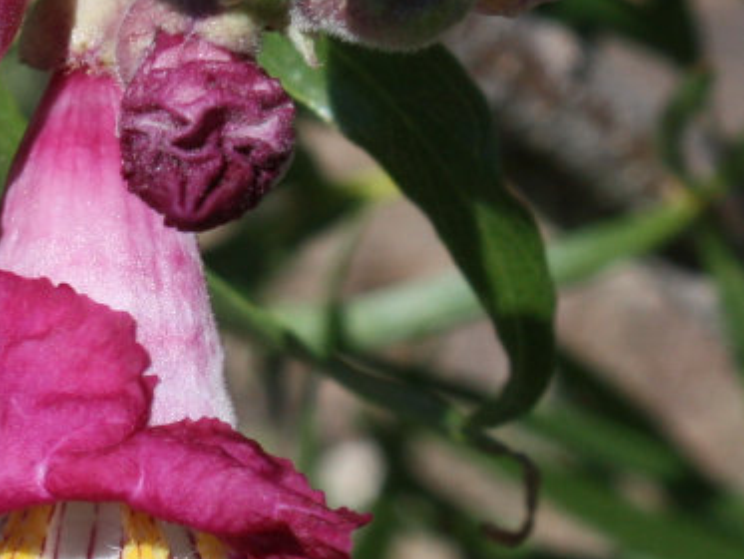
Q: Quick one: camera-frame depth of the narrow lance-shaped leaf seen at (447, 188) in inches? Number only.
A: 4.5
